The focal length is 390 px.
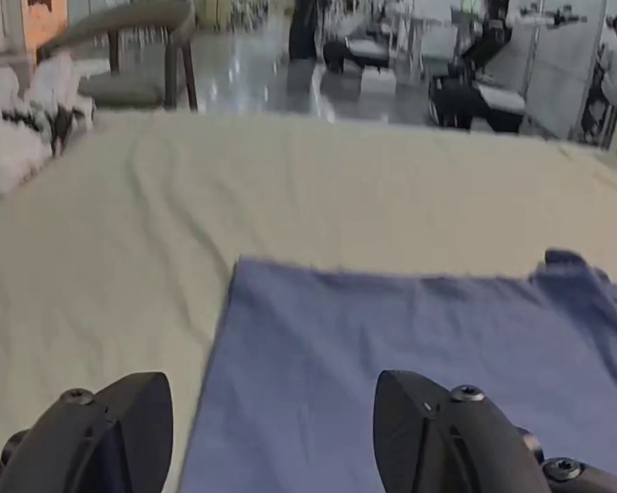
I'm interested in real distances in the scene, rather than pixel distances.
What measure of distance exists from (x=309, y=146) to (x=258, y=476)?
66.1cm

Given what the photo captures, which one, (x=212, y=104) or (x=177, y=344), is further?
(x=212, y=104)

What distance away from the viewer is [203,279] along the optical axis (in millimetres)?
433

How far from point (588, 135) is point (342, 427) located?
12.156ft

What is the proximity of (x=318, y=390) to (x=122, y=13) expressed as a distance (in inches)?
69.73

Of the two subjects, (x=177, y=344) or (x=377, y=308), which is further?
(x=377, y=308)

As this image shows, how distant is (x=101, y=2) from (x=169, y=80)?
6.14m

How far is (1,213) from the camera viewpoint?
0.49 m

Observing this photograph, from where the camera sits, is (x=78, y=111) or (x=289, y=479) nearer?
(x=289, y=479)

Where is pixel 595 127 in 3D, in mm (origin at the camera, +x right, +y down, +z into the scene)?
(2611, -977, 2814)

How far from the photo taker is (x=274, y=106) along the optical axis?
2.86 meters

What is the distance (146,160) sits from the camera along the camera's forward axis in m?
0.68

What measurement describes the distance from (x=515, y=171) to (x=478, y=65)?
209.5 centimetres

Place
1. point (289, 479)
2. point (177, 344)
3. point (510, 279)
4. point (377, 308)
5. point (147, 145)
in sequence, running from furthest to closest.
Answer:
point (147, 145)
point (510, 279)
point (377, 308)
point (177, 344)
point (289, 479)

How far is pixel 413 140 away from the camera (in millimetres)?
897

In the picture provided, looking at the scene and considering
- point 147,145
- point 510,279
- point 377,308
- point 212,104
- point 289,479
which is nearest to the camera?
point 289,479

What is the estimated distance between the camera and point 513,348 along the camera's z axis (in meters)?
0.39

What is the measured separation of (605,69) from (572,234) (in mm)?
3133

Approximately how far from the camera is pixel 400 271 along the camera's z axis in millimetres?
482

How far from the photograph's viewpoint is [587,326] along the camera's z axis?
16.19 inches

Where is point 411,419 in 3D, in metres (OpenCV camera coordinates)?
(0.027, 0.045, 0.094)

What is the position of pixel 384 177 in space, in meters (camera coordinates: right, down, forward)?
(0.140, -0.124, 0.703)

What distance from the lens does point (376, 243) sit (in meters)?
0.53
